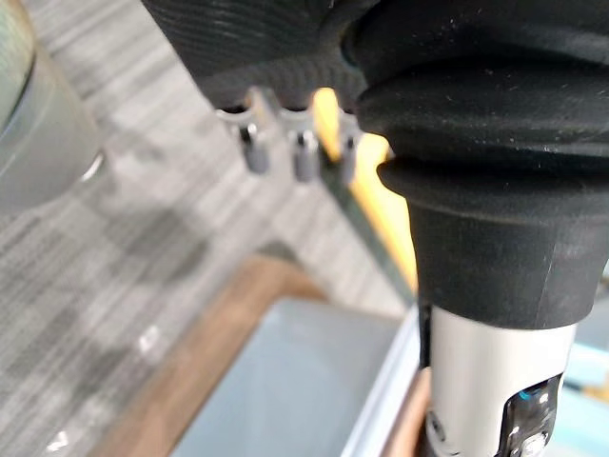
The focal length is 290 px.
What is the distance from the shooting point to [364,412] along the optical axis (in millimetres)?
319

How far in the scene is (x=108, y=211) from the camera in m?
0.527

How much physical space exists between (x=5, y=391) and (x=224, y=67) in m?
0.667

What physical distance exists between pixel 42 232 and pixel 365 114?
600 mm

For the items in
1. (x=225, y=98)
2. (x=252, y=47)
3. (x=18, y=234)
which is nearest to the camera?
(x=252, y=47)

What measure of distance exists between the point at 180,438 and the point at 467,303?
0.557 m

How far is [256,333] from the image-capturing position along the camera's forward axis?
528mm

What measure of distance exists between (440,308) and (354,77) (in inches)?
2.61

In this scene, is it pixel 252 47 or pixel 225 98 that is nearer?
pixel 252 47

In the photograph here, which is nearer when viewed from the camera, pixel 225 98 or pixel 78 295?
pixel 225 98

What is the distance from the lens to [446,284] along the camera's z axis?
0.072m

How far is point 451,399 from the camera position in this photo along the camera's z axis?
91 mm

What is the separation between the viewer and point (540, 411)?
70 millimetres

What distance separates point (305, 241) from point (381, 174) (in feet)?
2.629

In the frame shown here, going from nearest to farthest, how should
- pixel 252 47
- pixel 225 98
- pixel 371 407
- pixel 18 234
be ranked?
1. pixel 252 47
2. pixel 225 98
3. pixel 371 407
4. pixel 18 234

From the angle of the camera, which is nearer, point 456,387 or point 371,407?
point 456,387

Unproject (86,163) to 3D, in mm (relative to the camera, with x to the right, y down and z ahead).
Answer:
(-168, -55, 214)

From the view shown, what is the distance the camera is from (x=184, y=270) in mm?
635

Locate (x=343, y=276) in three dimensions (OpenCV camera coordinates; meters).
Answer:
(0.111, 0.140, 1.035)

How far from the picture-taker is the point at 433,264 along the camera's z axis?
0.234 feet

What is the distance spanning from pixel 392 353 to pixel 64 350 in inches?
21.97

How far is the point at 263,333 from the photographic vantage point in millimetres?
520

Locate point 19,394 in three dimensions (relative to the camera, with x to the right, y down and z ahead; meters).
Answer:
(-0.484, 0.258, 0.469)
